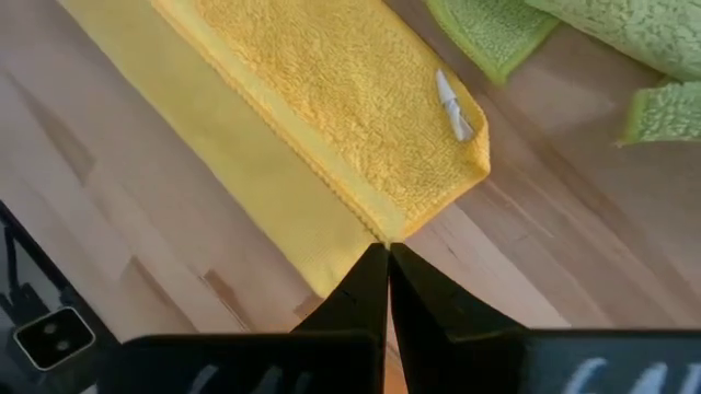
Can you tell how far the yellow towel seen at column 318, row 97 is from the camera? [cm] Tell me briefly.
Maybe 19.7 centimeters.

Determine whether the surface at column 682, row 85 is located at a distance greater than 5 centimeters from the camera.
Yep

I want to know how far the surface at column 347, row 77 is from the camera. [cm] Answer in a sentence.
Its depth is about 19.0 centimeters.

